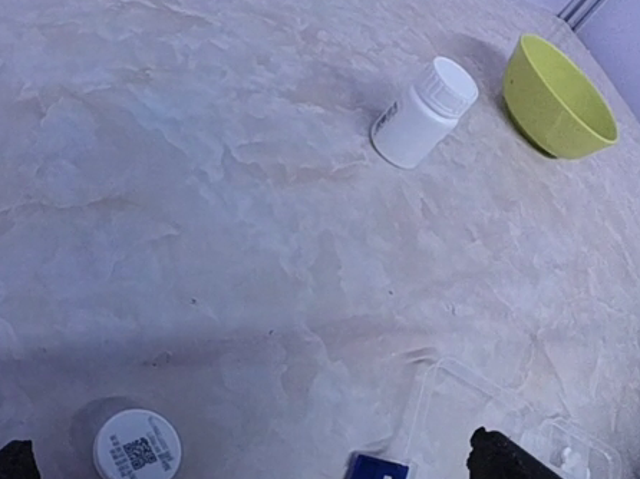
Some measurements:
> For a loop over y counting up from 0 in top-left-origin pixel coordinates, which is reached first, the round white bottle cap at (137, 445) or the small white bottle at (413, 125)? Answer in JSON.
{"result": "the small white bottle"}
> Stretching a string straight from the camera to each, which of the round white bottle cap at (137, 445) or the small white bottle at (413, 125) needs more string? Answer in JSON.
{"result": "the small white bottle"}
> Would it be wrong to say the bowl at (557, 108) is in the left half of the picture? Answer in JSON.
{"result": "yes"}
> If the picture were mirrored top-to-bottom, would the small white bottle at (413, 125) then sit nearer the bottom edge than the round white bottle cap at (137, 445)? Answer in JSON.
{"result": "yes"}
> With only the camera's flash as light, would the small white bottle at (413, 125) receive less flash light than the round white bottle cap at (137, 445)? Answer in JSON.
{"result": "yes"}
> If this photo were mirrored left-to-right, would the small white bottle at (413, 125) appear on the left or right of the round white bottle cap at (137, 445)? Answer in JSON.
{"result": "left"}
